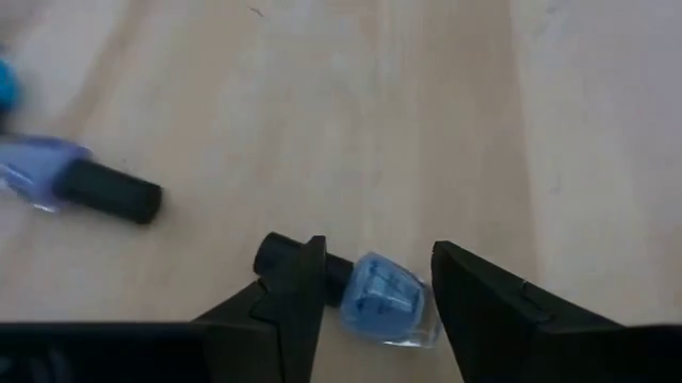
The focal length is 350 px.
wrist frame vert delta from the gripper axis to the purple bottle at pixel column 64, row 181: 2cm up
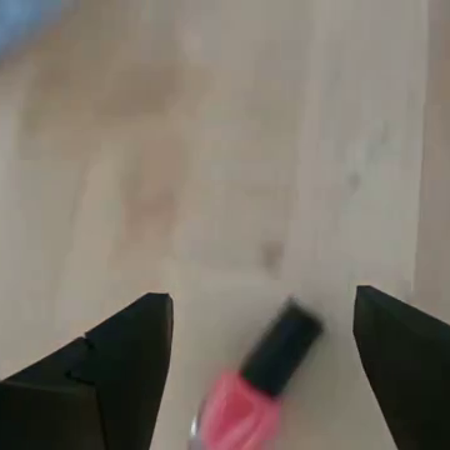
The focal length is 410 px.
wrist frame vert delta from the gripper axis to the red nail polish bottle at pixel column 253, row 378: 4cm down
